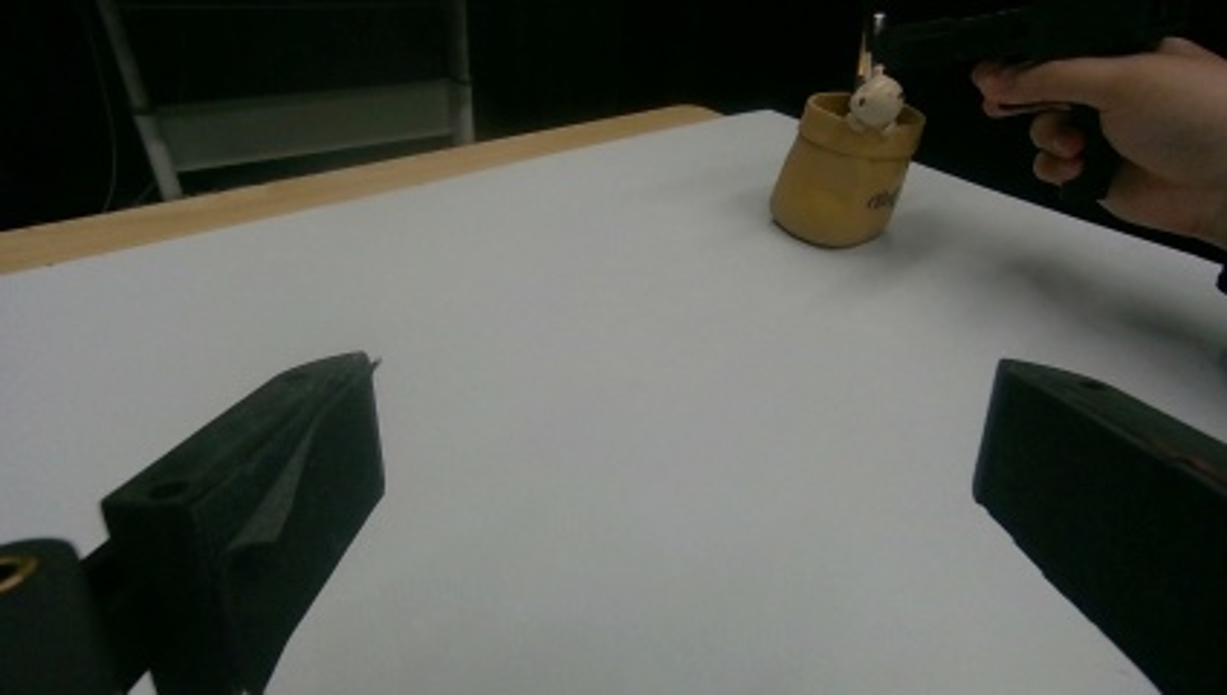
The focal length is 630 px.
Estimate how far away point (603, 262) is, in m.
0.366
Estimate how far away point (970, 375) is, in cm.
30.9
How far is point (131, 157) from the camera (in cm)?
143.4
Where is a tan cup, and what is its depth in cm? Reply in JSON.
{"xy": [846, 166], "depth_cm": 37.0}
